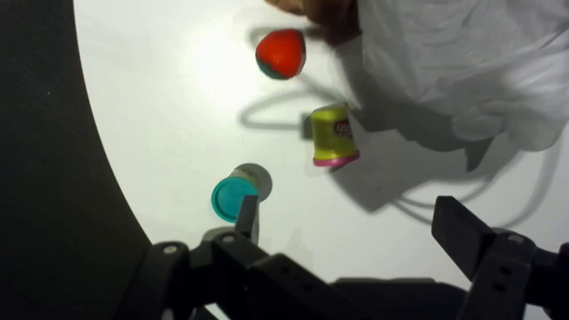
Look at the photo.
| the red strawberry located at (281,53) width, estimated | 2.0 inches |
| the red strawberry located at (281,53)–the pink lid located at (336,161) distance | 4.6 inches |
